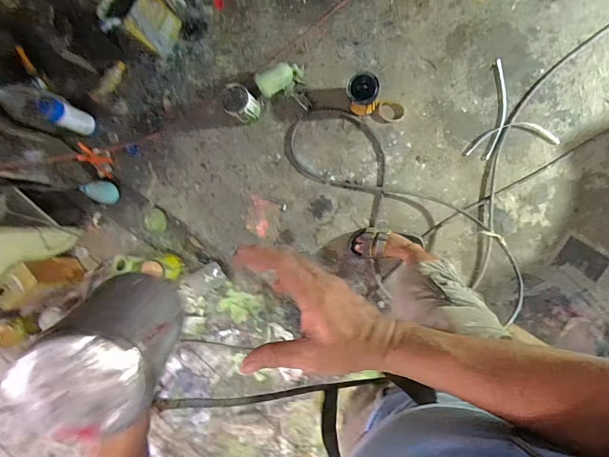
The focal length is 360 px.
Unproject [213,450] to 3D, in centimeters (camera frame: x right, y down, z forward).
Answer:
(-35.6, 87.6, 143.8)

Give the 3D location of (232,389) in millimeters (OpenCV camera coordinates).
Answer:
(-275, 626, 1417)

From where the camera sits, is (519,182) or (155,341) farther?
(519,182)

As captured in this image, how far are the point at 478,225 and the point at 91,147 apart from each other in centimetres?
150.0

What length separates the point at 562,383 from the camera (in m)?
0.26

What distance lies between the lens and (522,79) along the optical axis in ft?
3.90

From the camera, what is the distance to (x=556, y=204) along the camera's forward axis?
1161 mm

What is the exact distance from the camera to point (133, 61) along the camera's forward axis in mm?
1418

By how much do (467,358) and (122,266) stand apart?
4.471ft

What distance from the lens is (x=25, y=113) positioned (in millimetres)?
1280

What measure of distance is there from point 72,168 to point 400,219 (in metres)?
1.32

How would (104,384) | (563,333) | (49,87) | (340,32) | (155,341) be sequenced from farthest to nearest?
1. (49,87)
2. (340,32)
3. (563,333)
4. (155,341)
5. (104,384)

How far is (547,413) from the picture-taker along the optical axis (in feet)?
0.86

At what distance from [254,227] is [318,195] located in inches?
10.61

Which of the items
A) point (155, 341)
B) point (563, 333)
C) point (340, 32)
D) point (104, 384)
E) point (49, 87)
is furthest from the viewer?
point (49, 87)

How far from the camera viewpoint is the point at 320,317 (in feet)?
1.02

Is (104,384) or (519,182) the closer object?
(104,384)

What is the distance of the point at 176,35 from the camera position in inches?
55.14

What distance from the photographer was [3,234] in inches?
47.10

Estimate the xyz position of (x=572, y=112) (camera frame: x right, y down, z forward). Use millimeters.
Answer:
(910, -393, 1157)

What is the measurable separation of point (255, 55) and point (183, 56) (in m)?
0.28

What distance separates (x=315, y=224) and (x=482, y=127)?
67.8 centimetres
